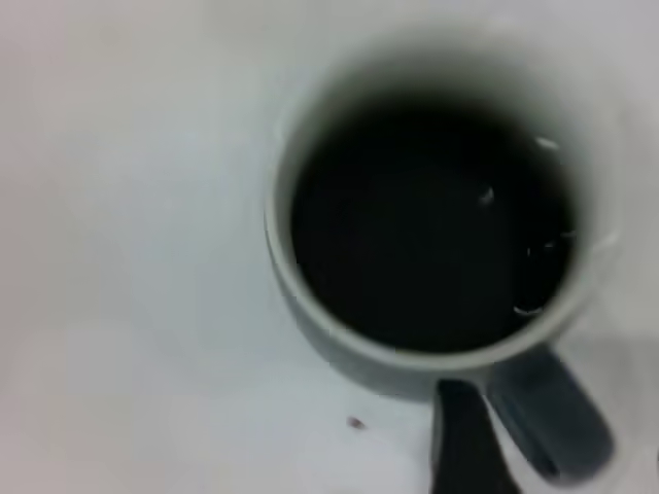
Q1. So is the spot at (x=290, y=365) further from the camera than 0.1 metres, would you say?
A1. Yes.

Q2. What is the depth value of the coffee @ (x=427, y=220) (m)?
A2. Approx. 0.248 metres.

Q3. What's the camera depth reading for the spot at (x=18, y=226) (m)?
A3. Approx. 0.261 metres.

Q4. How far is the spot at (x=18, y=226) to the coffee @ (x=427, y=220) (m)?
A4. Approx. 0.168 metres.

Q5. How far are the spot at (x=274, y=135) and the spot at (x=613, y=356) from each other (m)?
A5. Approx. 0.156 metres.

Q6. How far do you reckon the spot at (x=221, y=386) is from the spot at (x=353, y=213) (m)?
A6. Approx. 0.085 metres.

Q7. depth of the spot at (x=259, y=170)
Give it in m.
A7. Approx. 0.255 metres.

